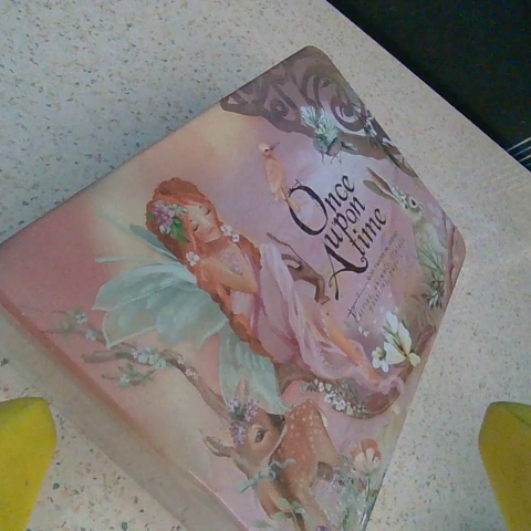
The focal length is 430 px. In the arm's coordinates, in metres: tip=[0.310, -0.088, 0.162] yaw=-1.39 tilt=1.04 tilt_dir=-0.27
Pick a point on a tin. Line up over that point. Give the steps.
Tin: pixel (237, 288)
Spot straight below the gripper: (147, 433)
Error right in the image: about 0.032 m
Error up in the image: about 0.058 m
Image right, in the arm's axes = (cos(yaw), sin(yaw)) = (cos(-1.39), sin(-1.39)) = (0.180, -0.984)
Image up, in the arm's axes = (-sin(yaw), cos(yaw)) = (0.984, 0.180)
Move = error right * image right + error up * image up = 0.032 * (0.180, -0.984) + 0.058 * (0.984, 0.180) = (0.063, -0.021) m
Target = tip + move = (0.310, -0.088) + (0.063, -0.021) = (0.373, -0.109) m
Distance to move = sqrt(0.063^2 + (-0.021)^2) = 0.066 m
Lined up before the move (within 0.02 m)? 0.066 >= 0.02, so no
